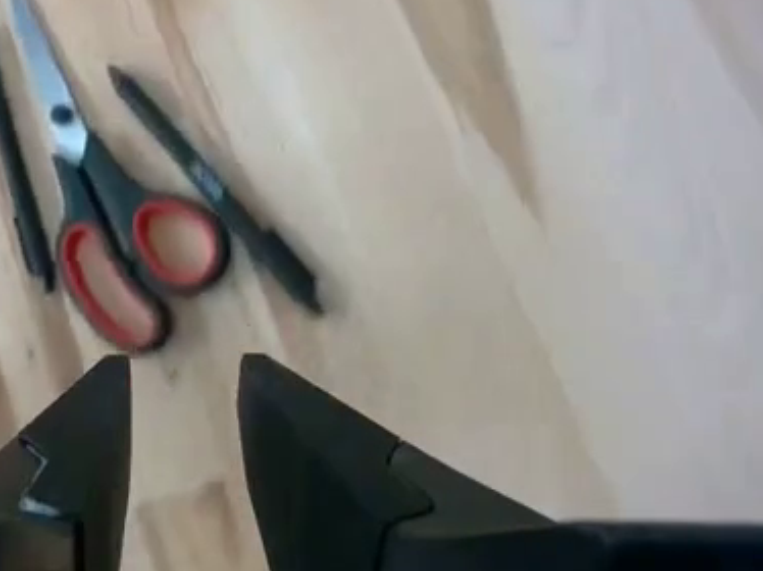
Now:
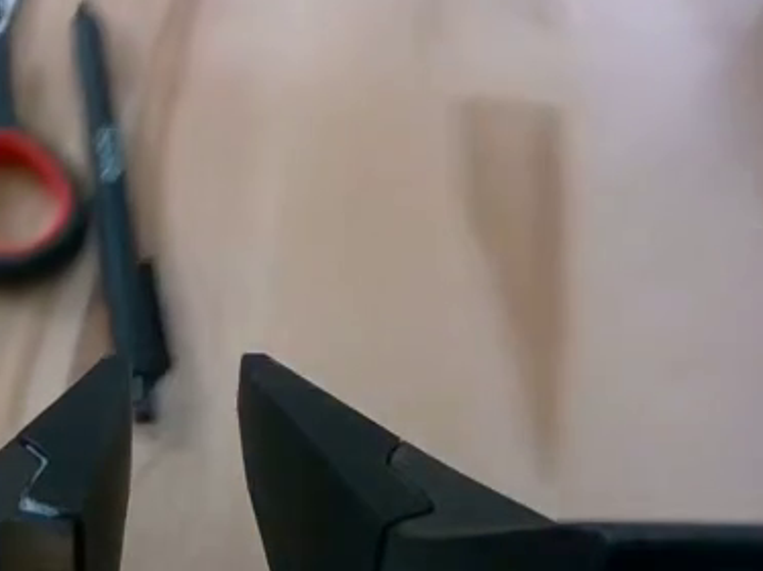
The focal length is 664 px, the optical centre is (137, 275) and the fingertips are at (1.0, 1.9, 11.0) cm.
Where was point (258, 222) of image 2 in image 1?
[314, 163]
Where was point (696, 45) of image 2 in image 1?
out of view
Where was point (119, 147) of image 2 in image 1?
[211, 170]
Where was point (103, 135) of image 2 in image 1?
[196, 168]
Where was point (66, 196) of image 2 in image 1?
[205, 222]
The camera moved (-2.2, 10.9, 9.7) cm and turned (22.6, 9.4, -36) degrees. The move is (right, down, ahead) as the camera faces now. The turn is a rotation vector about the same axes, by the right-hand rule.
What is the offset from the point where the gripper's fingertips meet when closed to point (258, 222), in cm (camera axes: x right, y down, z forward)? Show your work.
Match in image 1: (314, 163)
Lens distortion: small
Corrected for the turn = (314, 163) rotated by (-22.6, -9.4, 36) degrees = (162, 506)
Shift in y = 506 - 222 = 284 px
Pixels from centre = 506 - 275 = 231 px
Depth = (focal length × move down - pixels from centre × move ahead) / shift = (664 × 10.9 - 231 × 9.7) / 284 = (7237.6 - 2240.7) / 284 = 4996.9 / 284 = 17.6 cm
Right of the camera = (x - centre x) × depth / focal length = (258 - 137) × 17.6 / 664 = 3.2 cm
Down from the camera = (y - centre y) × depth / focal length = (222 - 275) × 17.6 / 664 = -1.4 cm
From the fingertips = (right, down, depth) - fingertips = (3.2, -1.4, 17.6) - (1.0, 1.9, 11.0) = (2.2, -3.3, 6.6) cm
Would the fingertips close on that exact spot? no
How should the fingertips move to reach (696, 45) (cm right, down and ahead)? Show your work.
Match in image 1: out of view, so can't triangulate
Depth ≈ 22.0 cm
Right of the camera ≈ 18.8 cm
Down from the camera ≈ -7.7 cm
From the fingertips = (right, down, depth) - fingertips = (18.8, -7.7, 22.0) - (1.0, 1.9, 11.0) = (17.8, -9.6, 11.0) cm
Would the fingertips close on that exact spot? no
